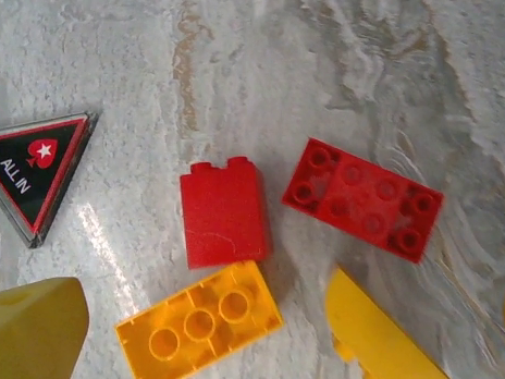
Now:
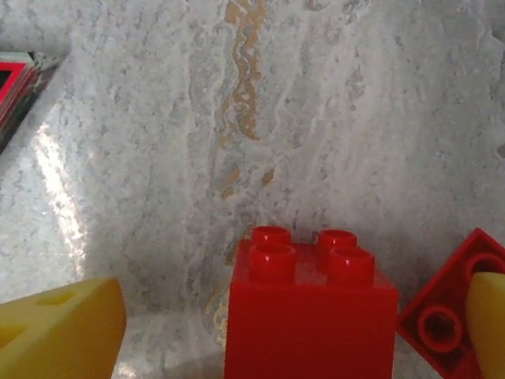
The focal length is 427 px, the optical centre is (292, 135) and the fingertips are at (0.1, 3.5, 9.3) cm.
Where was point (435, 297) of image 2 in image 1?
[298, 178]
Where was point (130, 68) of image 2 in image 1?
[132, 111]
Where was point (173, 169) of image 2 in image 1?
[160, 154]
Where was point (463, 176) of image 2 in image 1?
[309, 124]
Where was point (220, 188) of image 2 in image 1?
[185, 159]
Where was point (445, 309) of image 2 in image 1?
[304, 182]
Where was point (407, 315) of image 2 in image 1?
[286, 192]
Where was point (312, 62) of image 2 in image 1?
[219, 87]
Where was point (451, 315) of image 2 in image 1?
[304, 183]
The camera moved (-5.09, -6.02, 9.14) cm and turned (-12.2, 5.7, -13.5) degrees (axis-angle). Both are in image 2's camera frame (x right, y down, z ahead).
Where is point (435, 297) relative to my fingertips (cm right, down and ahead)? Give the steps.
Same point in image 1: (298, 178)
Lens distortion: small
With the camera's turn undone = (298, 178) rotated by (12.2, -5.7, 13.5) degrees = (256, 83)
Shift in y = 83 - 297 = -214 px
Pixels from centre = 83 - 135 = -52 px
Depth = (focal length * move down - pixels from centre * move ahead) / shift = (427 * (-6.02) - (-52) * 9.14) / (-214) = (-2570.54 - (-475.28)) / (-214) = -2095.26 / (-214) = 9.8 cm
Right of the camera = (x - centre x) * depth / focal length = (435 - 292) * 9.8 / 427 = 3.3 cm
Down from the camera = (y - centre y) * depth / focal length = (297 - 135) * 9.8 / 427 = 3.7 cm
From the fingertips = (right, down, depth) - fingertips = (3.3, 3.7, 9.8) - (0.1, 3.5, 9.3) = (3.2, 0.2, 0.5) cm
Would the fingertips close on that exact spot? maybe
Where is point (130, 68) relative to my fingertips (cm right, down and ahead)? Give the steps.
Same point in image 1: (132, 111)
Lens distortion: small
With the camera's turn undone = (132, 111) rotated by (12.2, -5.7, 13.5) degrees = (95, -31)
Shift in y = -31 - 68 = -99 px
Pixels from centre = -31 - 135 = -166 px
Depth = (focal length * move down - pixels from centre * move ahead) / shift = (427 * (-6.02) - (-166) * 9.14) / (-99) = (-2570.54 - (-1517.24)) / (-99) = -1053.3 / (-99) = 10.6 cm
Right of the camera = (x - centre x) * depth / focal length = (130 - 292) * 10.6 / 427 = -4.0 cm
Down from the camera = (y - centre y) * depth / focal length = (68 - 135) * 10.6 / 427 = -1.7 cm
From the fingertips = (right, down, depth) - fingertips = (-4.0, -1.7, 10.6) - (0.1, 3.5, 9.3) = (-4.1, -5.2, 1.3) cm
Would the fingertips close on that exact spot? no
